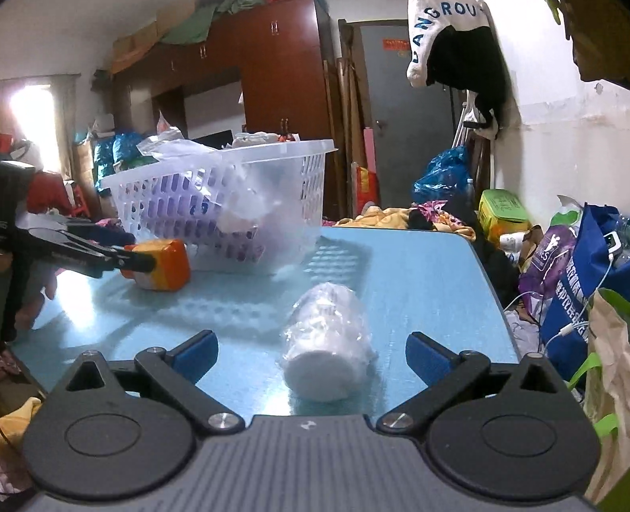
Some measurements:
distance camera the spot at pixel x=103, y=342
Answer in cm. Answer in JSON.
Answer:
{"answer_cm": 19.9}
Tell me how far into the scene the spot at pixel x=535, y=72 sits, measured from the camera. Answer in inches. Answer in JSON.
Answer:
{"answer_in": 26.4}
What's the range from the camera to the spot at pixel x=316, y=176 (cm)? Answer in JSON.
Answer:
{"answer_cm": 32.5}
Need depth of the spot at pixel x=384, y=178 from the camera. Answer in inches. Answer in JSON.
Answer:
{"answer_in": 104.0}
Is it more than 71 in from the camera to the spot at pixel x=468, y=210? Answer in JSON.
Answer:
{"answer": false}
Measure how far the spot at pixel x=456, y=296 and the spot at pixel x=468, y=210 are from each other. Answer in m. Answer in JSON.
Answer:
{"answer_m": 1.057}
